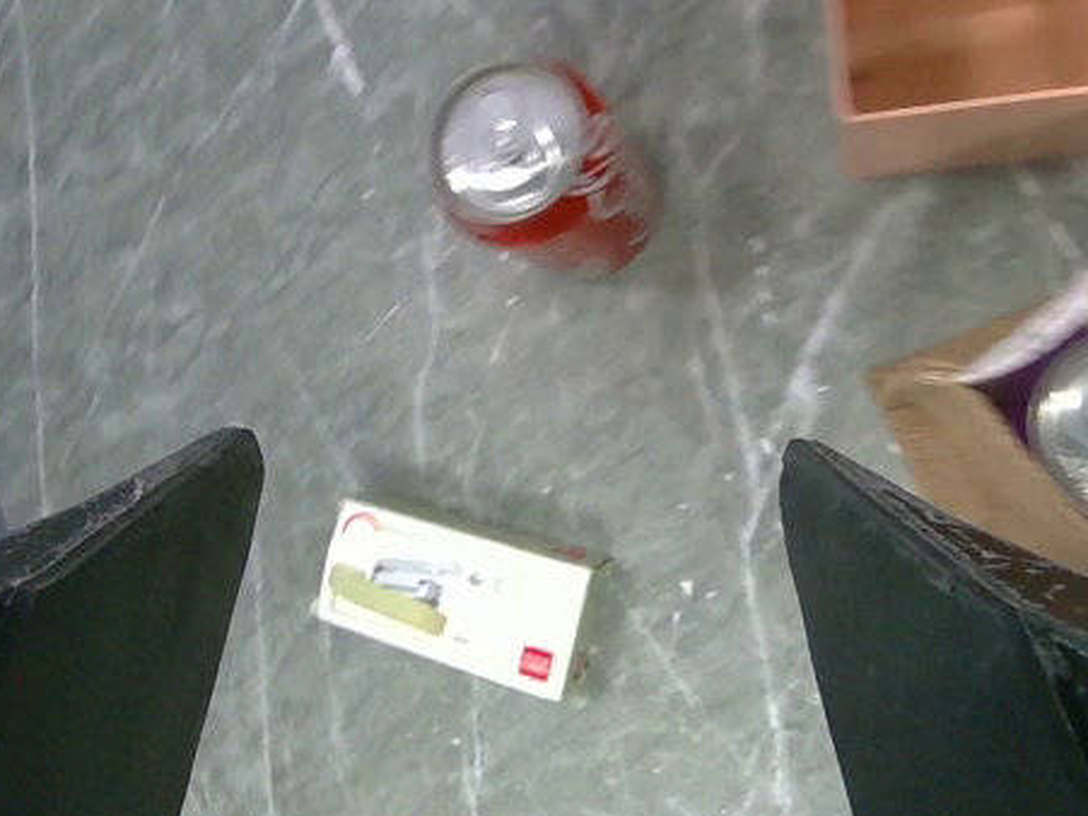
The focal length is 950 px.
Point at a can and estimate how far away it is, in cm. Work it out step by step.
Position in the image: (541, 177)
Edge pixels: (514, 252), (582, 79)
Apparent span = sqrt((582 - 514)^2 + (252 - 79)^2) = 186 px
Physical span: about 6.0 cm
Depth = focal length * physical span / apparent span = 950 * 6.0 / 186 = 30.6 cm
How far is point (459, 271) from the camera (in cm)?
43.0
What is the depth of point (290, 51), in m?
0.46
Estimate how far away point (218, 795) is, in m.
0.45
